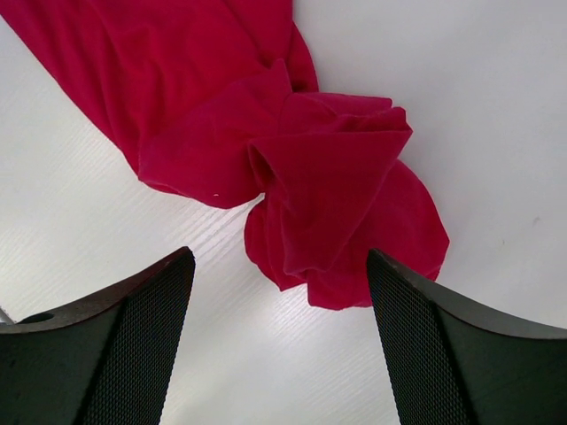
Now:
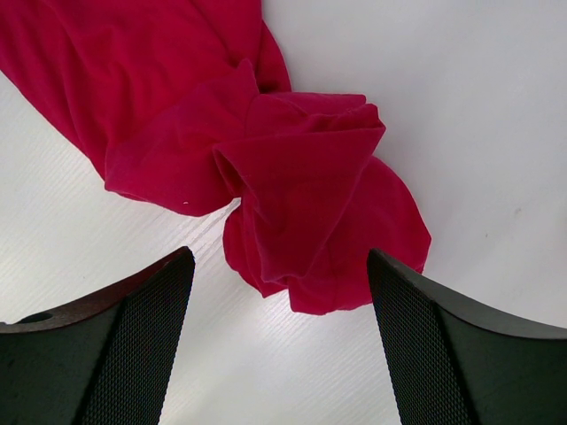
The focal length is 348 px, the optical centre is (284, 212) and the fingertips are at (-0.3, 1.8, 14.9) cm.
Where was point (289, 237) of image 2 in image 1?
[314, 231]
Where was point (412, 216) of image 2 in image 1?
[432, 219]
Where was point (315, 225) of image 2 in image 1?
[341, 221]
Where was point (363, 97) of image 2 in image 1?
[390, 101]
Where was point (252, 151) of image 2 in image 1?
[285, 148]
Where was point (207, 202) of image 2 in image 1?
[236, 196]
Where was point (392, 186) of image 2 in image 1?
[414, 189]
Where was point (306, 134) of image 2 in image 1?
[336, 133]
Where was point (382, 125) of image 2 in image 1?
[409, 128]
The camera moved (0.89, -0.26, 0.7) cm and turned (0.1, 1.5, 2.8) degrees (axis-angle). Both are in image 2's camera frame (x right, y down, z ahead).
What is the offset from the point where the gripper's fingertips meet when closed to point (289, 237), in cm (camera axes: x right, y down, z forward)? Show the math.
In image 1: (314, 231)
Lens distortion: small
Without the rotation = (314, 231) rotated by (-0.1, -1.5, -2.8) degrees = (306, 230)
Parallax in x = 306 - 289 = 17 px
Pixels from centre = 306 - 284 = 22 px
Depth = (focal length * move right - pixels from centre * move ahead) / parallax = (348 * 0.89 - 22 * 0.7) / 17 = (309.72 - 15.4) / 17 = 294.32 / 17 = 17.3 cm
Right of the camera = (x - centre x) * depth / focal length = (289 - 284) * 17.3 / 348 = 0.2 cm
Down from the camera = (y - centre y) * depth / focal length = (237 - 212) * 17.3 / 348 = 1.2 cm
From the fingertips = (right, down, depth) - fingertips = (0.2, 1.2, 17.3) - (-0.3, 1.8, 14.9) = (0.5, -0.6, 2.4) cm
Between the fingers? no
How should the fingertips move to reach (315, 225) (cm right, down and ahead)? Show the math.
In image 1: (341, 221)
Lens distortion: small
Without the rotation = (341, 221) rotated by (-0.1, -1.5, -2.8) degrees = (332, 219)
Parallax in x = 332 - 315 = 17 px
Pixels from centre = 332 - 284 = 48 px
Depth = (focal length * move right - pixels from centre * move ahead) / parallax = (348 * 0.89 - 48 * 0.7) / 17 = (309.72 - 33.6) / 17 = 276.12 / 17 = 16.2 cm
Right of the camera = (x - centre x) * depth / focal length = (315 - 284) * 16.2 / 348 = 1.4 cm
Down from the camera = (y - centre y) * depth / focal length = (225 - 212) * 16.2 / 348 = 0.6 cm
From the fingertips = (right, down, depth) - fingertips = (1.4, 0.6, 16.2) - (-0.3, 1.8, 14.9) = (1.7, -1.2, 1.3) cm
Between the fingers? no
